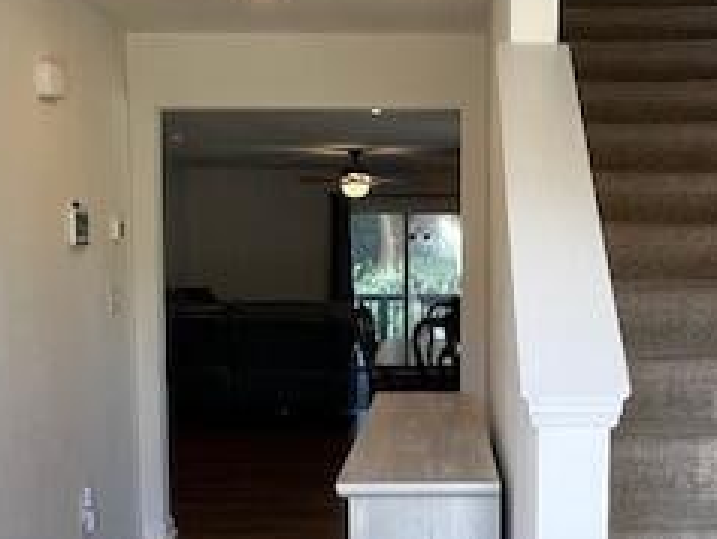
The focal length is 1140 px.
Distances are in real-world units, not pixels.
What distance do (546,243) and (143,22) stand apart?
3187 millimetres

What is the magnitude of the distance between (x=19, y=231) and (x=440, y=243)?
9.88 metres

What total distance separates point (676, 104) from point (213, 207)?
9014mm

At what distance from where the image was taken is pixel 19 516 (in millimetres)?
3863

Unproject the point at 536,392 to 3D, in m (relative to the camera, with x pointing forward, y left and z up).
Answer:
(1.83, -0.29, -0.20)

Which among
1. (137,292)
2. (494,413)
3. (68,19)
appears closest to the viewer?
(494,413)

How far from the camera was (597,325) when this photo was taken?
1.97m

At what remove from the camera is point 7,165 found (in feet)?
12.5

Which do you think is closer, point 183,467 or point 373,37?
point 373,37

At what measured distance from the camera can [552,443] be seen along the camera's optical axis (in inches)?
73.0

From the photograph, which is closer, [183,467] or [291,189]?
[183,467]

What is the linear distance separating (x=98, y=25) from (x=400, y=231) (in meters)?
8.94

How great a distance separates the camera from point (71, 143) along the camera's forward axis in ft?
14.6

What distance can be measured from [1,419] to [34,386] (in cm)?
31

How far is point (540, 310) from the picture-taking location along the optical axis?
202 centimetres

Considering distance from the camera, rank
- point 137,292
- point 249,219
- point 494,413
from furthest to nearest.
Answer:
point 249,219 > point 137,292 > point 494,413

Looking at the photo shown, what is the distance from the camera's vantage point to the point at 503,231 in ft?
8.45

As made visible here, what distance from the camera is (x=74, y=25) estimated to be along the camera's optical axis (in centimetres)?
447

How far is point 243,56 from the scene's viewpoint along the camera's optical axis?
5.14m

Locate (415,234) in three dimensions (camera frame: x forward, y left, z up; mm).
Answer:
(13541, -696, 400)

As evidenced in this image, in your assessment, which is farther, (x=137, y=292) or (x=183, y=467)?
(x=183, y=467)

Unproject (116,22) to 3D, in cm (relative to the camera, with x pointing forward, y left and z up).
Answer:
(494, 98, 100)

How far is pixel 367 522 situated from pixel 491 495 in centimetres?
29
